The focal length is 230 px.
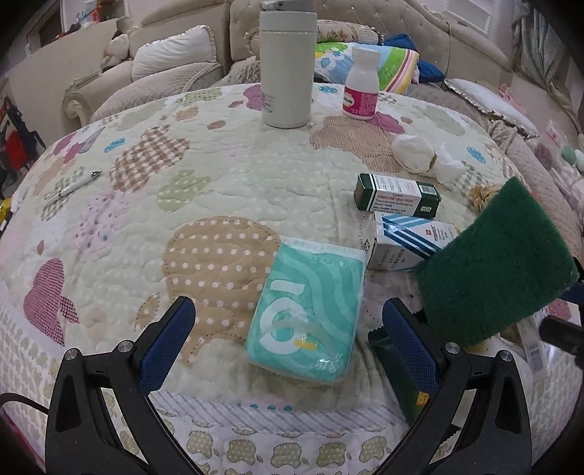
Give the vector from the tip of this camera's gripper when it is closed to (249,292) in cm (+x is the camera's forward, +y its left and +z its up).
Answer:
(1.3, 2.5, 0.0)

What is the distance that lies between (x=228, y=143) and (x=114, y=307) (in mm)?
206

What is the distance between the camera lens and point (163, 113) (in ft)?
1.025

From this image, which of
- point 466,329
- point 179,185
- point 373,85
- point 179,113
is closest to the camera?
point 466,329

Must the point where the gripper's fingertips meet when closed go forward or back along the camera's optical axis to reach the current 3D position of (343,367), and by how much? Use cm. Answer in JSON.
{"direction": "back", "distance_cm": 3.6}

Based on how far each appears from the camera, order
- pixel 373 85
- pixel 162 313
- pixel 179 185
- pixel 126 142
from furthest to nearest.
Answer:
pixel 126 142, pixel 373 85, pixel 179 185, pixel 162 313

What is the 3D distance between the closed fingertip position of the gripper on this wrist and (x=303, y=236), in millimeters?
53

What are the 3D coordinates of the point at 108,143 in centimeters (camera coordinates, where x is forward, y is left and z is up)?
(27.4, 31.6, 16.7)

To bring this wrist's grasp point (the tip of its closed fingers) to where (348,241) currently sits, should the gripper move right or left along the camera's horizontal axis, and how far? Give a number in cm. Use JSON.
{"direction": "right", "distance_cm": 4.5}

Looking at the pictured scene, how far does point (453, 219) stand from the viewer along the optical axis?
0.588 feet

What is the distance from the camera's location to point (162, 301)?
137 mm

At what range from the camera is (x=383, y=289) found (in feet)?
0.472

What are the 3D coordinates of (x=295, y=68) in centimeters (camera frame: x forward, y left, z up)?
(19.3, -0.7, 18.4)

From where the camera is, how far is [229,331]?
0.129m

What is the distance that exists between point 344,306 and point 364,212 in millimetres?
98

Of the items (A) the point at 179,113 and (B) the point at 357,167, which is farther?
(A) the point at 179,113

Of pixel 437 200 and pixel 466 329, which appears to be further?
pixel 437 200

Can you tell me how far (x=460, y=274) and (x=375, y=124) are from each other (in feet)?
0.827

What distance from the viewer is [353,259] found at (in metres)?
0.123

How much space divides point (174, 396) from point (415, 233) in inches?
7.46

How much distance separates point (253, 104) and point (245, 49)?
1.251 metres

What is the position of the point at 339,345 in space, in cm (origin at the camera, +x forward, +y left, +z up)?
(10.0, -2.5, -5.2)

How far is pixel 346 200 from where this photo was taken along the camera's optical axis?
188 millimetres

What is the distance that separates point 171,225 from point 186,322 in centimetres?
10.4

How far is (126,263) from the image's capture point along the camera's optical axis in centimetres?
15.1

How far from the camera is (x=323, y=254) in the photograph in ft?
0.412

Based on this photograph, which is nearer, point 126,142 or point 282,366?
point 282,366
